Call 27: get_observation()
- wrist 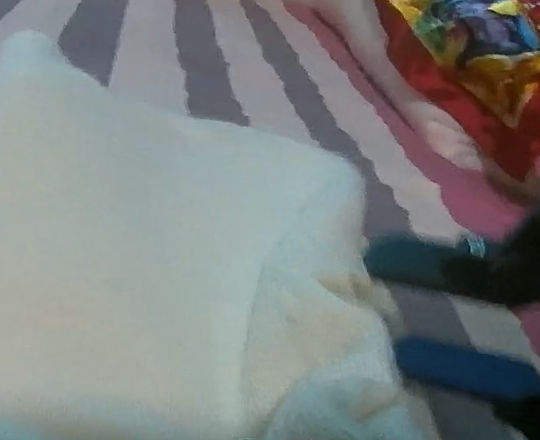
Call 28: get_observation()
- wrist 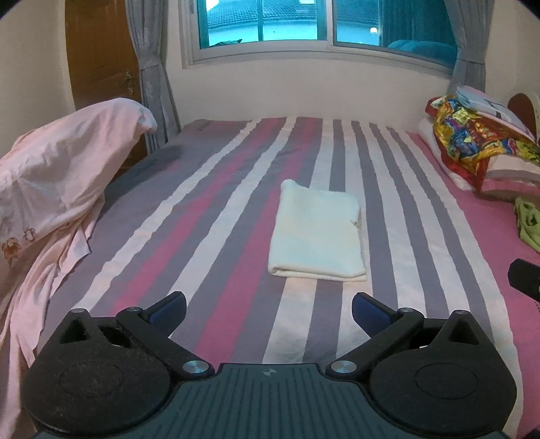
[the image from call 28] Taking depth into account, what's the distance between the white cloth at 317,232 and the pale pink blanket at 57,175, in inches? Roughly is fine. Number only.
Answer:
27
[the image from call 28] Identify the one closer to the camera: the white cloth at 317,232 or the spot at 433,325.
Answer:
spot at 433,325
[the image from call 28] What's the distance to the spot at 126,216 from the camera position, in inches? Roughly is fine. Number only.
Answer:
25
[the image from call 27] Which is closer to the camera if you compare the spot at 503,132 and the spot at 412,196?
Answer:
spot at 412,196
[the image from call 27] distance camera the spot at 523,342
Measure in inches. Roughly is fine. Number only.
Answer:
13
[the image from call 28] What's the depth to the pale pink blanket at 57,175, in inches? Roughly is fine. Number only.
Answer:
19
